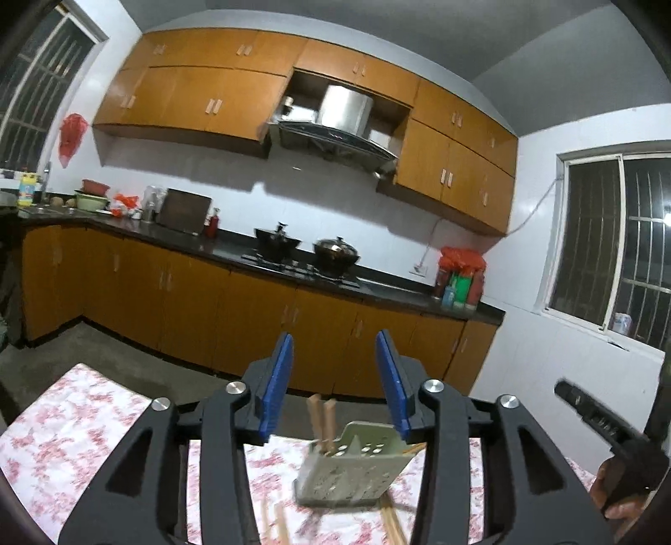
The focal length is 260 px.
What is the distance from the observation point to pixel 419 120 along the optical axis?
1.553 meters

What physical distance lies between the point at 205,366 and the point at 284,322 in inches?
23.60

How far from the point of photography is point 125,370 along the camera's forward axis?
102.9cm

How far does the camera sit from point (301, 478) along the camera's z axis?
268 mm

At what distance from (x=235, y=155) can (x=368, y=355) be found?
1711 mm

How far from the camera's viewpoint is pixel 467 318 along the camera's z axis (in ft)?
5.288

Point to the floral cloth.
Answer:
(63, 432)

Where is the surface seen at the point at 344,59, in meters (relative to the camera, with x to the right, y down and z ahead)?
(0.065, -1.527, 1.391)

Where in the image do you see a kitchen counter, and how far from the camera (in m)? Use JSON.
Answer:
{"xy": [235, 256], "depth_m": 1.402}

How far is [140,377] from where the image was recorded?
3.461 feet

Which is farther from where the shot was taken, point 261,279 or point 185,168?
point 185,168

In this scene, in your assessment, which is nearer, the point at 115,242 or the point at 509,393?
the point at 115,242

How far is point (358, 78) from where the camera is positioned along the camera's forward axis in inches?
56.51

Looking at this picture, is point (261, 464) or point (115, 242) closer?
point (261, 464)

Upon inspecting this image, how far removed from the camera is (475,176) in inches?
66.46

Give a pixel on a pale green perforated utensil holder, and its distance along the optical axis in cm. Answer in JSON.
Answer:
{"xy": [352, 465], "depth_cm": 24.2}

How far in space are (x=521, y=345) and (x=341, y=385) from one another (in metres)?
1.293

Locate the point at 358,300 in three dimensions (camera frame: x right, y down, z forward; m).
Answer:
(0.132, 0.158, 1.455)

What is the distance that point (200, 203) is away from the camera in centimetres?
170.2

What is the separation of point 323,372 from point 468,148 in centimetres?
192.2
